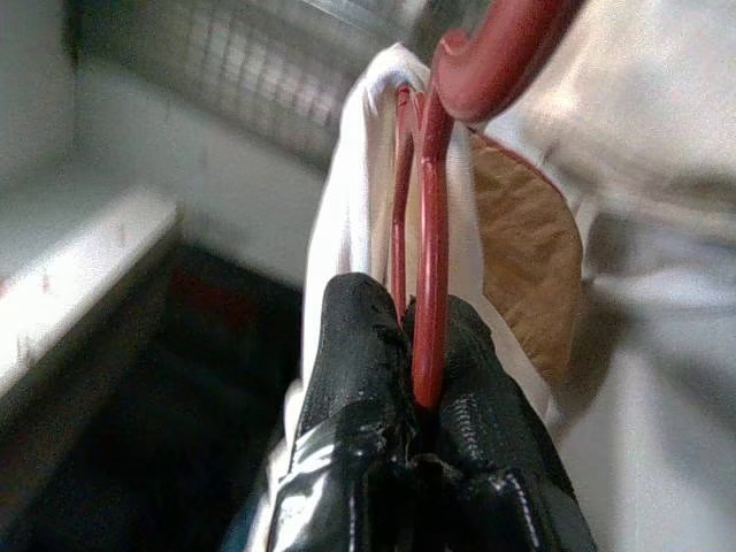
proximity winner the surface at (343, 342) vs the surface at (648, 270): the surface at (343, 342)
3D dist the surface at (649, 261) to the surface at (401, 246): 0.147 meters
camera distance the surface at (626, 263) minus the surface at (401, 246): 0.096 meters
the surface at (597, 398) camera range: 0.220 meters
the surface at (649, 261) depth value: 0.217 meters
